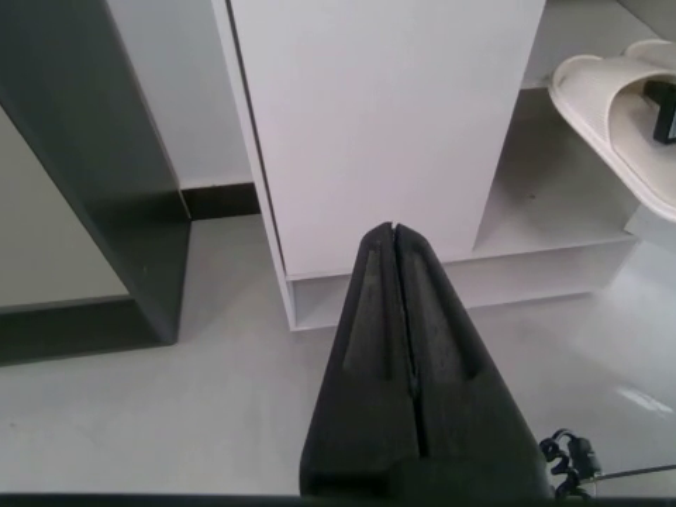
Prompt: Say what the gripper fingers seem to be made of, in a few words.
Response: Black plastic or rubber

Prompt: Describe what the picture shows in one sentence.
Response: A black gripper points toward a white cabinet with an open shelf section on a pale floor, with a dark grey furniture panel on the left and a white curved object at the upper right.

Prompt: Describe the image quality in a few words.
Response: Slightly soft, with muted colours

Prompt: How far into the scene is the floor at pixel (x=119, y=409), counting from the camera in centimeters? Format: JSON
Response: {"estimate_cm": 62.7}

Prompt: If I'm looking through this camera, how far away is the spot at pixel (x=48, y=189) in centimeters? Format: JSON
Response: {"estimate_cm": 44.2}

